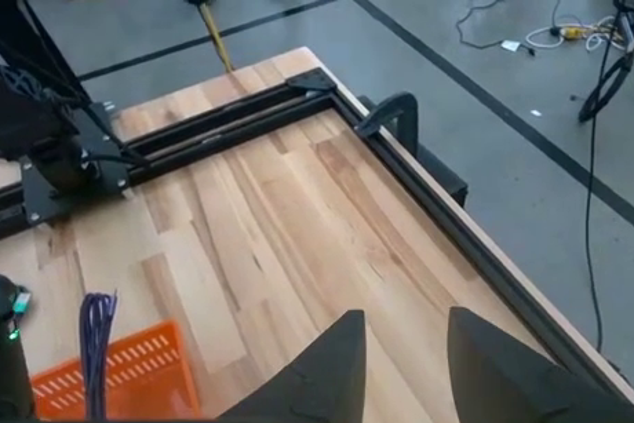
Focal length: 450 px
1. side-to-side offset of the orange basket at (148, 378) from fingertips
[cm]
The side-to-side move that centers the gripper on the orange basket at (148, 378) is 22.4 cm to the left.
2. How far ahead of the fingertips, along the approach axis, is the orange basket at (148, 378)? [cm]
The forward distance from the fingertips along the gripper's pointing direction to the orange basket at (148, 378) is 26.5 cm.
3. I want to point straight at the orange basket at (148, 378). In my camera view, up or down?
In the camera picture, the vertical way to aim at the orange basket at (148, 378) is down.
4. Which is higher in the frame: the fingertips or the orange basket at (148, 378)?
In the frame, the fingertips appear higher than the orange basket at (148, 378).
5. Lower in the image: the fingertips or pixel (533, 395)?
In the image, pixel (533, 395) appears lower than the fingertips.
